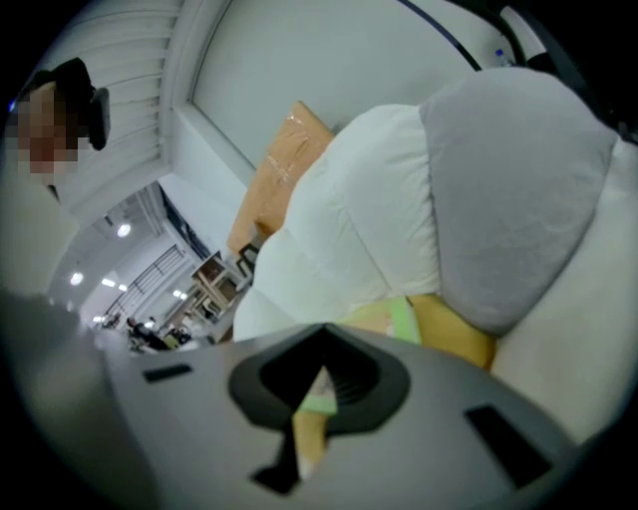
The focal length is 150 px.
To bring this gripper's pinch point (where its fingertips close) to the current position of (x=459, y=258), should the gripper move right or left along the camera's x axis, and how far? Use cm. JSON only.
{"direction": "right", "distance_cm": 17.5}

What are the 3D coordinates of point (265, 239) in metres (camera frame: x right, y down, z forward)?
(-0.460, -0.089, 1.153)

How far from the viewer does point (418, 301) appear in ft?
0.797

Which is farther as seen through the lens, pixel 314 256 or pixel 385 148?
pixel 314 256

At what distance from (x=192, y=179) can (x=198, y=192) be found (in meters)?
0.191

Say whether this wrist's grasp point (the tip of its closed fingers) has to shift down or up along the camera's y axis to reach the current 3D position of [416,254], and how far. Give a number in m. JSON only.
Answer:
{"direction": "up", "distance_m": 0.047}

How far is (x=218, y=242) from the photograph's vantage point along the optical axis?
2.210m

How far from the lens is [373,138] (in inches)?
8.34

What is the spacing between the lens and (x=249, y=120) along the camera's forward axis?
3.187ft

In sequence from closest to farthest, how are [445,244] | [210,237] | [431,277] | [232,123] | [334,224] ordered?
[445,244], [431,277], [334,224], [232,123], [210,237]

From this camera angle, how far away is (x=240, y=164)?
3.953 ft

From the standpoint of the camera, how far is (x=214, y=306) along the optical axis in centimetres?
260.8

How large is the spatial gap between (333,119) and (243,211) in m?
1.089

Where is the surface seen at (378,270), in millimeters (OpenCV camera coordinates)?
(116, 42, 310)

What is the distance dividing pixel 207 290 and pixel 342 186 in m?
2.310

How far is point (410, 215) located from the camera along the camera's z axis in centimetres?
20.3

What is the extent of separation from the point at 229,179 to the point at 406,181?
153.9 centimetres

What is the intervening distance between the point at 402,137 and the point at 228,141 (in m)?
1.731

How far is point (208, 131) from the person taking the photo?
3.485 ft

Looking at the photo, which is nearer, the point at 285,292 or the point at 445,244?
the point at 445,244

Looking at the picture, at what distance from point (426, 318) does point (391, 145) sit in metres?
0.274

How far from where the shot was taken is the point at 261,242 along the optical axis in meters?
1.080

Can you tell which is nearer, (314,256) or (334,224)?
(334,224)

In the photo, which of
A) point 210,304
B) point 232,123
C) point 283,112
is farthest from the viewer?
point 210,304

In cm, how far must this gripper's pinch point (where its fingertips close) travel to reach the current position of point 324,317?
29.2

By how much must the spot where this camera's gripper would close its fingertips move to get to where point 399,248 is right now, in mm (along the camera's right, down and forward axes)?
(134, -57, 131)

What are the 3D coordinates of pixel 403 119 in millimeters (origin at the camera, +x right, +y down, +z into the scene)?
(125, -208, 177)
